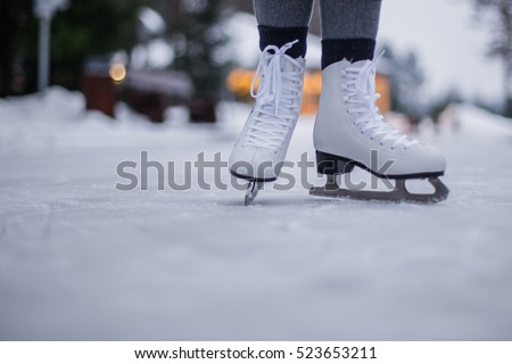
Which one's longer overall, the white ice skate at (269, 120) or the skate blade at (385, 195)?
white ice skate
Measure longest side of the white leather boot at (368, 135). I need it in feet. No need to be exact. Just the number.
1
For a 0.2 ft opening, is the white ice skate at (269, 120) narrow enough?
No
